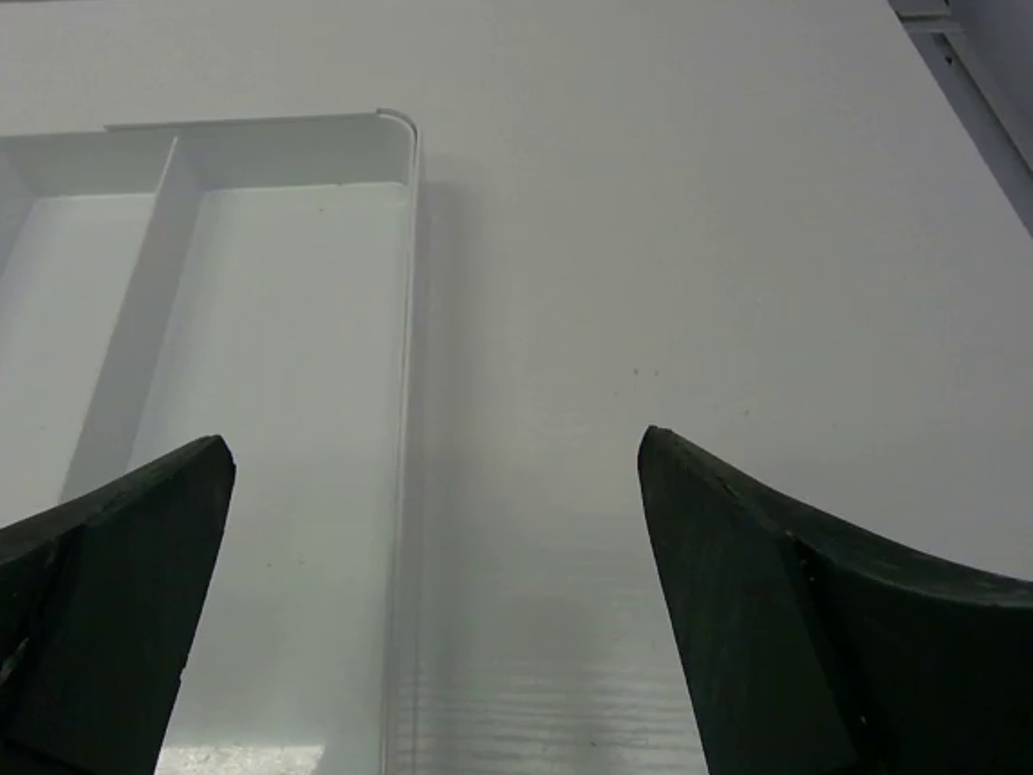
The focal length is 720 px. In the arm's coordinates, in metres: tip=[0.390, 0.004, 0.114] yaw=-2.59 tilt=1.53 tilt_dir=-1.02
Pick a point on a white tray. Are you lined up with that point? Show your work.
White tray: pixel (91, 353)
Spot straight below the gripper: (456, 597)
Gap right in the picture ≈ -0.140 m
Gap up in the picture ≈ 0.095 m
Picture right, in the arm's axes = (cos(yaw), sin(yaw)) = (cos(-2.59), sin(-2.59)) = (-0.852, -0.524)
Picture up, in the arm's axes = (-sin(yaw), cos(yaw)) = (0.524, -0.852)
Move = gap right × picture right + gap up × picture up = -0.140 × (-0.852, -0.524) + 0.095 × (0.524, -0.852) = (0.169, -0.008) m
Goal = tip + move = (0.390, 0.004) + (0.169, -0.008) = (0.559, -0.004) m
Length of the move = √(0.169² + (-0.008)²) = 0.169 m
Lined up (within 0.02 m)? 0.169 ≥ 0.02, so no
